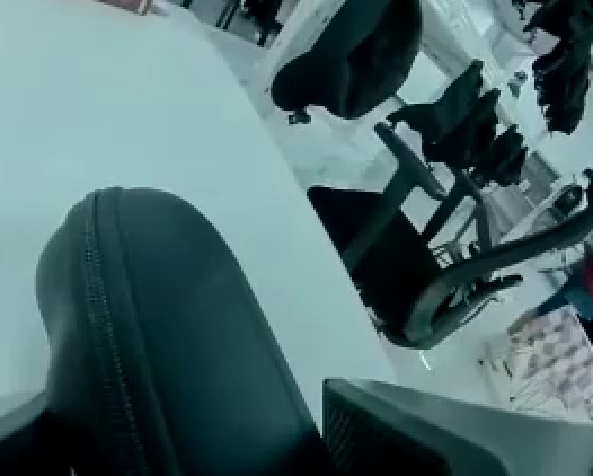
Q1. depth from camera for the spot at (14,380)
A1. 8 centimeters

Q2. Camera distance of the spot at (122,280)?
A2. 9 centimeters

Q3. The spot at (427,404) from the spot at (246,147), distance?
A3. 24 centimeters

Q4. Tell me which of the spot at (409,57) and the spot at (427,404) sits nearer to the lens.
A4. The spot at (427,404)

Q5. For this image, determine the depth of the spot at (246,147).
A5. 28 centimeters

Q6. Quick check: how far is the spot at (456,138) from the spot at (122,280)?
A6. 104 centimeters

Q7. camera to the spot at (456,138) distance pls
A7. 95 centimeters

